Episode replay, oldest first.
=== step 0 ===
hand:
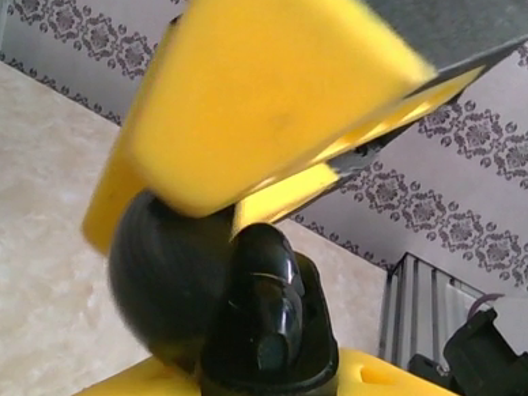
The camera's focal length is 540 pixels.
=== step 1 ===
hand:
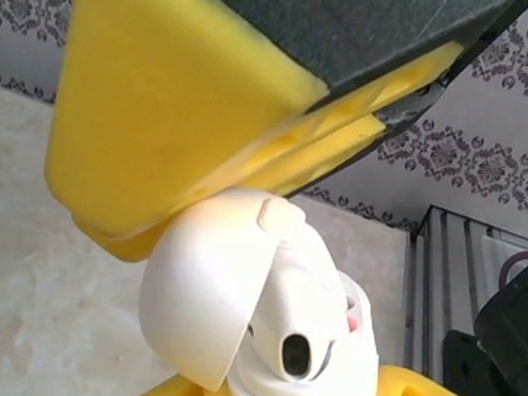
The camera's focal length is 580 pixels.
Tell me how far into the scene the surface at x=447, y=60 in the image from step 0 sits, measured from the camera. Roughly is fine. Around 0.07 meters.
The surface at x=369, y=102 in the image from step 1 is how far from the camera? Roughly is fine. Around 0.09 meters.
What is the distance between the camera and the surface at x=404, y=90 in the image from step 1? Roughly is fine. Around 0.09 meters.
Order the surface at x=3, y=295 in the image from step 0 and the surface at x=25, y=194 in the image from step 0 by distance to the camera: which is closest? The surface at x=3, y=295 in the image from step 0.
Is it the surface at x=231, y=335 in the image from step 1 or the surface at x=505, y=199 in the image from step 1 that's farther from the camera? The surface at x=505, y=199 in the image from step 1.
